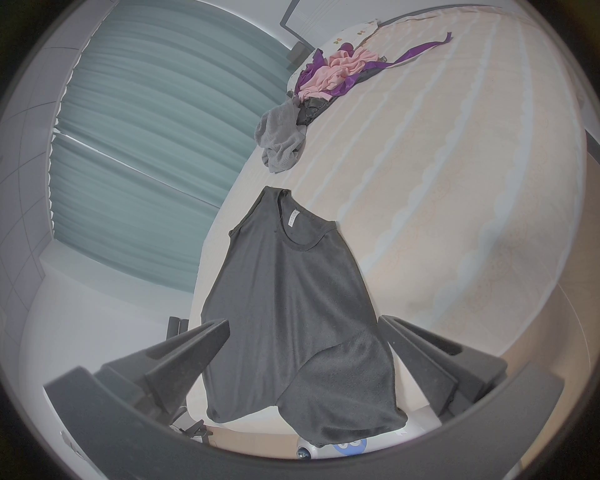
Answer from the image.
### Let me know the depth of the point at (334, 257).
about 0.192 meters

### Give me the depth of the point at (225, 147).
about 1.321 meters

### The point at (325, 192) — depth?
about 0.255 meters

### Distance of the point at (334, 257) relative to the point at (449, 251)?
about 0.120 meters

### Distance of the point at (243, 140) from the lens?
about 1.336 meters

